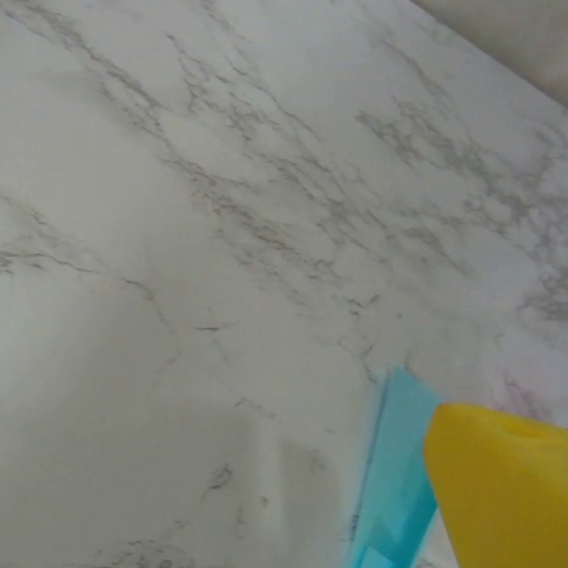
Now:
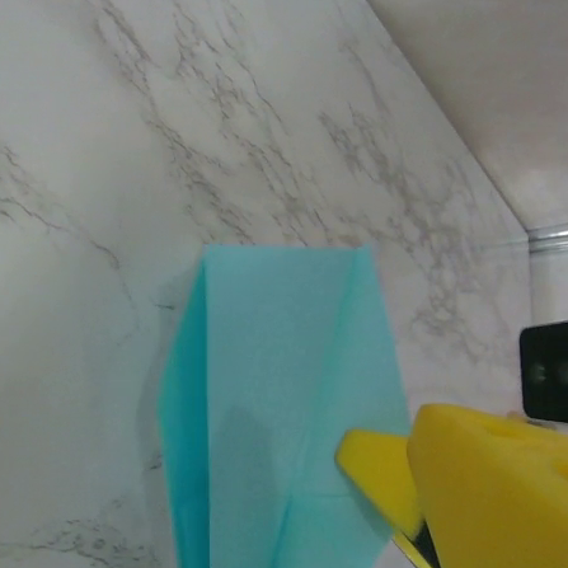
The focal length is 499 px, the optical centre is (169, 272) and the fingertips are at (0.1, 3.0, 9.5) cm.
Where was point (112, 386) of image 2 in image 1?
[159, 410]
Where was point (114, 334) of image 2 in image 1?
[156, 361]
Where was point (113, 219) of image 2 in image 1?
[141, 254]
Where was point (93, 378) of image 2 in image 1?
[139, 403]
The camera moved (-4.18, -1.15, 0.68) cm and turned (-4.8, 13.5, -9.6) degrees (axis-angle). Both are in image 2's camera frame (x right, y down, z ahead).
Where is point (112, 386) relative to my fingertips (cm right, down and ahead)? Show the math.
Match in image 1: (159, 410)
Lens distortion: small
Without the rotation = (159, 410) rotated by (4.8, -13.5, 9.6) degrees = (20, 357)
Parallax in x = 20 - 112 = -92 px
Pixels from centre = 20 - 169 = -149 px
Depth = (focal length × move right - pixels from centre × move ahead) / parallax = (499 × (-4.18) - (-149) × 0.68) / (-92) = (-2085.82 - (-101.32)) / (-92) = -1984.5 / (-92) = 21.6 cm
Right of the camera = (x - centre x) × depth / focal length = (112 - 169) × 21.6 / 499 = -2.5 cm
Down from the camera = (y - centre y) × depth / focal length = (386 - 272) × 21.6 / 499 = 4.9 cm
From the fingertips = (right, down, depth) - fingertips = (-2.5, 4.9, 21.6) - (0.1, 3.0, 9.5) = (-2.6, 1.9, 12.1) cm
Is that point where the fingertips would close? no
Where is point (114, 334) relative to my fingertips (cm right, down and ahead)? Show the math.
Match in image 1: (156, 361)
Lens distortion: small
Without the rotation = (156, 361) rotated by (4.8, -13.5, 9.6) degrees = (25, 307)
Parallax in x = 25 - 114 = -89 px
Pixels from centre = 25 - 169 = -144 px
Depth = (focal length × move right - pixels from centre × move ahead) / parallax = (499 × (-4.18) - (-144) × 0.68) / (-89) = (-2085.82 - (-97.92)) / (-89) = -1987.9 / (-89) = 22.3 cm
Right of the camera = (x - centre x) × depth / focal length = (114 - 169) × 22.3 / 499 = -2.5 cm
Down from the camera = (y - centre y) × depth / focal length = (334 - 272) × 22.3 / 499 = 2.8 cm
From the fingertips = (right, down, depth) - fingertips = (-2.5, 2.8, 22.3) - (0.1, 3.0, 9.5) = (-2.6, -0.2, 12.8) cm
Is that point where the fingertips would close? no
